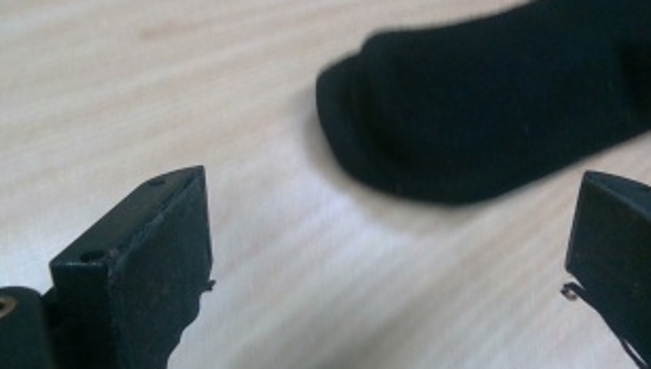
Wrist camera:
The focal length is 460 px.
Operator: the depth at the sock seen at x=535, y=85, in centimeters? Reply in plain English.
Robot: The distance between the lens and the sock seen at x=535, y=85 is 18.7 centimeters.
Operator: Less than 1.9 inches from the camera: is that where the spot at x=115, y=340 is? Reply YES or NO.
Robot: NO
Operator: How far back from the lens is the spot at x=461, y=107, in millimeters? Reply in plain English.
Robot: Relative to the camera, the spot at x=461, y=107 sits at a depth of 168 millimeters.
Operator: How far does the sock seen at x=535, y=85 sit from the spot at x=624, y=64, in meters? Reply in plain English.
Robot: In the real scene, the spot at x=624, y=64 and the sock seen at x=535, y=85 are separated by 0.053 meters, point to point.
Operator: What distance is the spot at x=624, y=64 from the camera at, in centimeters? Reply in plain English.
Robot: The spot at x=624, y=64 appears at a camera distance of 20.1 centimeters.
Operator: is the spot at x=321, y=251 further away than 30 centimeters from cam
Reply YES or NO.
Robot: NO
